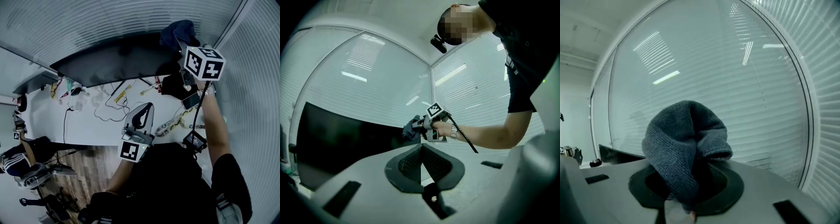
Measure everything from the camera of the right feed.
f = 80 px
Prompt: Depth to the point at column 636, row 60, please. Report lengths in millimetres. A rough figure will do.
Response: 421 millimeters

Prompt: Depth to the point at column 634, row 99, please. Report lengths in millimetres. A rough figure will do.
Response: 413 millimeters

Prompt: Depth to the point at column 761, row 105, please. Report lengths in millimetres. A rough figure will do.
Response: 243 millimeters

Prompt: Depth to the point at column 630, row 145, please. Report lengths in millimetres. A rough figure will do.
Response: 433 millimeters

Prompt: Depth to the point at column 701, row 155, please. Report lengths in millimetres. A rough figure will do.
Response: 82 millimeters

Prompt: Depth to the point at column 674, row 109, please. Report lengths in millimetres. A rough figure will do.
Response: 91 millimeters

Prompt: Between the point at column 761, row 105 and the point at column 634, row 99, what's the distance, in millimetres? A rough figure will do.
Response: 635 millimeters

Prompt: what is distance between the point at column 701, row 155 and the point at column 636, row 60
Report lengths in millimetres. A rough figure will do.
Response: 693 millimeters

